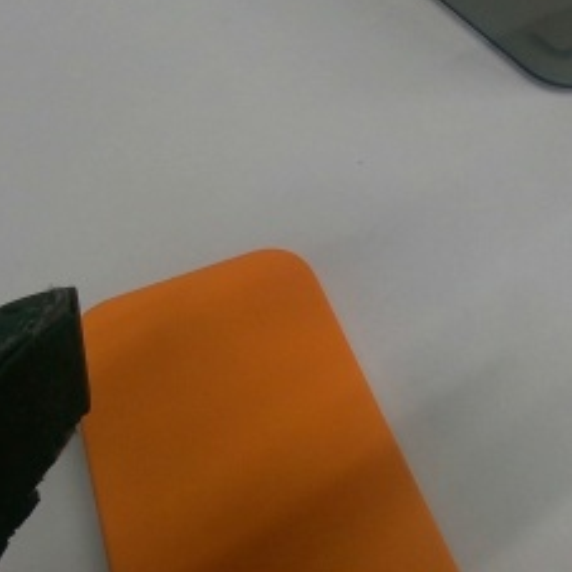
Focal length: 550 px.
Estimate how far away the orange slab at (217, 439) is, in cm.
14.2
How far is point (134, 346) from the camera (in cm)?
15.5
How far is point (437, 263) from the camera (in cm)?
18.4
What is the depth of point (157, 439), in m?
0.142
